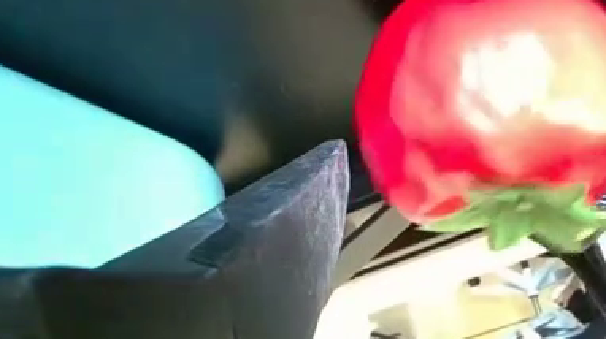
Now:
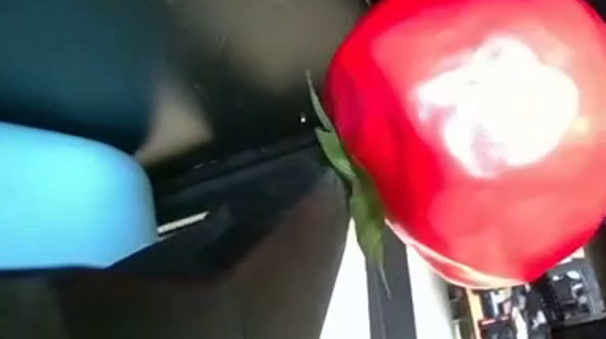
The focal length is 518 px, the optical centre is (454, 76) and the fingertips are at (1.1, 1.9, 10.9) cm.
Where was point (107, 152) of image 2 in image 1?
[190, 156]
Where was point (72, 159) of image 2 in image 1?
[161, 157]
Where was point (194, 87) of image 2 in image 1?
[257, 107]
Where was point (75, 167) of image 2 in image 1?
[162, 164]
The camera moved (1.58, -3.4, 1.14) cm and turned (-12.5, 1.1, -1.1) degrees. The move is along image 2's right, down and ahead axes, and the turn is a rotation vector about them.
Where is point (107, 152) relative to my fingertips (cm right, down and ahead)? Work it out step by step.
Match in image 1: (190, 156)
Lens distortion: small
With the camera's turn undone = (190, 156) rotated by (12.5, -1.1, 1.1) degrees = (179, 37)
Shift in y = 37 - 152 = -115 px
Pixels from centre = 37 - 76 = -39 px
Depth = (focal length * move down - pixels from centre * move ahead) / shift = (518 * (-3.4) - (-39) * 1.14) / (-115) = (-1761.2 - (-44.46)) / (-115) = -1716.74 / (-115) = 14.9 cm
Right of the camera: about -10.1 cm
Down from the camera: about 2.3 cm
From the fingertips = (right, down, depth) - fingertips = (-10.1, 2.3, 14.9) - (1.1, 1.9, 10.9) = (-11.2, 0.4, 4.0) cm
Would the fingertips close on that exact spot? no
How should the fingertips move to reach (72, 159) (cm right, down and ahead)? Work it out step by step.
Match in image 1: (161, 157)
Lens distortion: small
With the camera's turn undone = (161, 157) rotated by (12.5, -1.1, 1.1) degrees = (150, 38)
Shift in y = 38 - 159 = -121 px
Pixels from centre = 38 - 76 = -38 px
Depth = (focal length * move down - pixels from centre * move ahead) / shift = (518 * (-3.4) - (-38) * 1.14) / (-121) = (-1761.2 - (-43.32)) / (-121) = -1717.88 / (-121) = 14.2 cm
Right of the camera = (x - centre x) * depth / focal length = (72 - 454) * 14.2 / 518 = -10.5 cm
Down from the camera = (y - centre y) * depth / focal length = (159 - 76) * 14.2 / 518 = 2.3 cm
From the fingertips = (right, down, depth) - fingertips = (-10.5, 2.3, 14.2) - (1.1, 1.9, 10.9) = (-11.6, 0.4, 3.3) cm
Would the fingertips close on that exact spot? no
